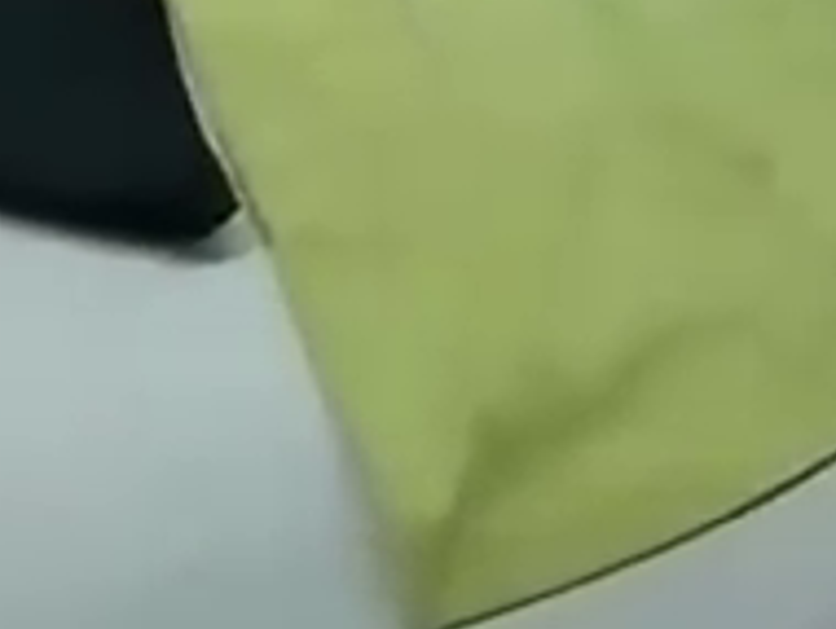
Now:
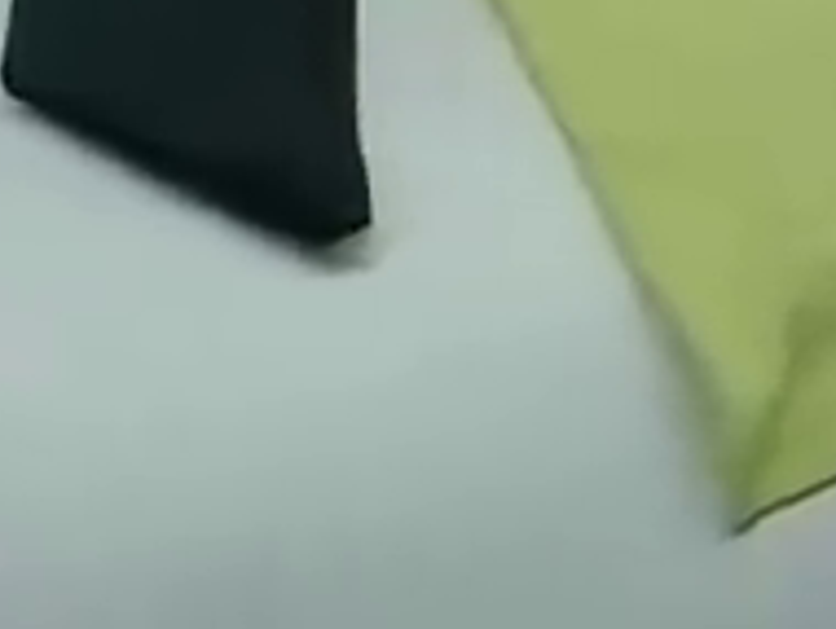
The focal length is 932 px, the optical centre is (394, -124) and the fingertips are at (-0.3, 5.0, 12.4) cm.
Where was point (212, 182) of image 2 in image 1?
[74, 217]
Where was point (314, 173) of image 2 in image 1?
[170, 198]
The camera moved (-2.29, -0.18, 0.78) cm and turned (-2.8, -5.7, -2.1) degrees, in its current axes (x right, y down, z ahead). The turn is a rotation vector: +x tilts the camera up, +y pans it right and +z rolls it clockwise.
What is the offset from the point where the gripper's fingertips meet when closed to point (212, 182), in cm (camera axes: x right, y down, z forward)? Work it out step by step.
Same point in image 1: (74, 217)
Lens distortion: too large to triangulate
Depth by eye ≈ 21.3 cm
Right of the camera ≈ -4.4 cm
Down from the camera ≈ 7.4 cm
Offset = (right, down, depth) − fingertips = (-4.4, 7.4, 21.3) − (-0.3, 5.0, 12.4) = (-4.1, 2.4, 8.9) cm
If I closed now, would that point be between the fingertips? no
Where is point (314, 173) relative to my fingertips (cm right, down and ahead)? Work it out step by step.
Same point in image 1: (170, 198)
Lens distortion: too large to triangulate
Depth by eye ≈ 21.2 cm
Right of the camera ≈ -1.9 cm
Down from the camera ≈ 7.0 cm
Offset = (right, down, depth) − fingertips = (-1.9, 7.0, 21.2) − (-0.3, 5.0, 12.4) = (-1.6, 2.0, 8.8) cm
If I closed now, would that point be between the fingertips? no
